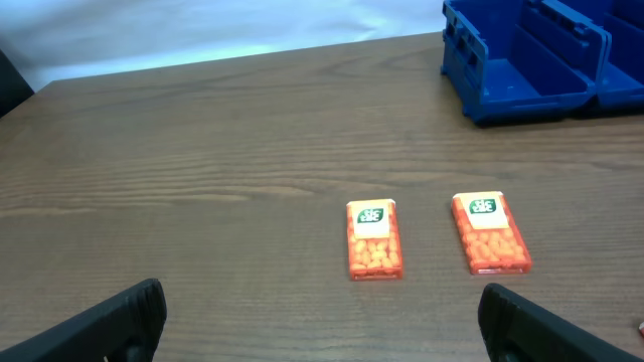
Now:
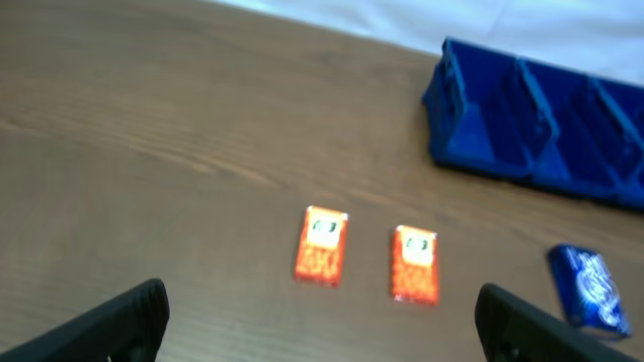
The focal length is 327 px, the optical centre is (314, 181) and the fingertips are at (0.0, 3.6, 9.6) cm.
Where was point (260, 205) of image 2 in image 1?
[298, 216]
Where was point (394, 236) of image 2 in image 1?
[454, 206]
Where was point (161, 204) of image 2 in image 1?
[201, 241]
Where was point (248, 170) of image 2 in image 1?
[279, 187]
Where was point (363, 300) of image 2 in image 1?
[439, 283]
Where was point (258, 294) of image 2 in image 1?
[316, 305]
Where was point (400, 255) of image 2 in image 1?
[468, 224]
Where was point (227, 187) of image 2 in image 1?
[263, 208]
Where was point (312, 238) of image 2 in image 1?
[359, 231]
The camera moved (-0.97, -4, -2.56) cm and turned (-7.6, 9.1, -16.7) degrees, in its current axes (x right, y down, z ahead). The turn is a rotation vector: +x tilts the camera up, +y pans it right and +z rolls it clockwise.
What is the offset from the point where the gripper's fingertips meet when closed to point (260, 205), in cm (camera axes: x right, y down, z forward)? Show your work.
Same point in image 1: (298, 216)
Lens distortion: small
Corrected for the turn = (298, 216) rotated by (7.6, -9.1, 16.7) degrees = (243, 159)
Disparity in y = 159 - 205 = -46 px
Pixels from centre = 159 - 181 = -22 px
Depth = (focal length * move down - pixels from centre * move ahead) / disparity = (327 * (-4) - (-22) * (-2.56)) / (-46) = (-1308 - 56.32) / (-46) = -1364.32 / (-46) = 29.7 cm
Right of the camera = (x - centre x) * depth / focal length = (260 - 314) * 29.7 / 327 = -4.9 cm
Down from the camera = (y - centre y) * depth / focal length = (205 - 181) * 29.7 / 327 = 2.2 cm
Offset = (right, down, depth) - fingertips = (-4.9, 2.2, 29.7) - (0.0, 3.6, 9.6) = (-4.9, -1.4, 20.1) cm
Between the fingers? no
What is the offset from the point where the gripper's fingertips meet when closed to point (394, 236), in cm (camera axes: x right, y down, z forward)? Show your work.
Same point in image 1: (454, 206)
Lens distortion: small
Corrected for the turn = (454, 206) rotated by (7.6, -9.1, 16.7) degrees = (390, 193)
Disparity in y = 193 - 236 = -43 px
Pixels from centre = 193 - 181 = 12 px
Depth = (focal length * move down - pixels from centre * move ahead) / disparity = (327 * (-4) - 12 * (-2.56)) / (-43) = (-1308 - (-30.72)) / (-43) = -1277.28 / (-43) = 29.7 cm
Right of the camera = (x - centre x) * depth / focal length = (394 - 314) * 29.7 / 327 = 7.3 cm
Down from the camera = (y - centre y) * depth / focal length = (236 - 181) * 29.7 / 327 = 5.0 cm
Offset = (right, down, depth) - fingertips = (7.3, 5.0, 29.7) - (0.0, 3.6, 9.6) = (7.3, 1.4, 20.1) cm
Between the fingers? no
